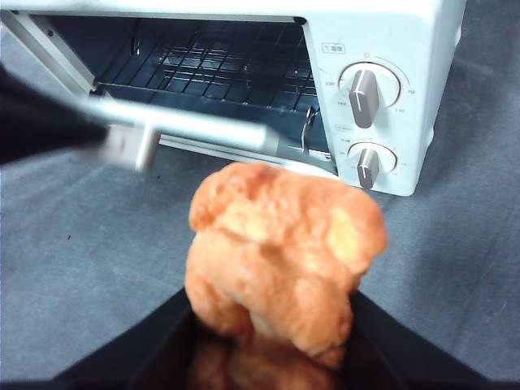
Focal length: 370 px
### If a divider is placed between the oven seen at 389,32 and the bread seen at 285,244, on which side of it in the image does the bread seen at 285,244 end up, left or right? Format: JSON
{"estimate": "left"}

### If the bread seen at 285,244 and the oven seen at 389,32 swapped places, which way would the bread seen at 285,244 have to move across the image, right or left? Format: JSON
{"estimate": "right"}

### Suppose you tipped the photo onto its side so its top edge faced right. Which of the oven seen at 389,32 or the bread seen at 285,244 would sit nearer the right edge? Format: JSON
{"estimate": "the oven"}

### Which fits the blank to make this true, farther from or closer to: 'the oven seen at 389,32 is ___ the camera than the bread seen at 285,244'? Format: JSON
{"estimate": "farther from"}

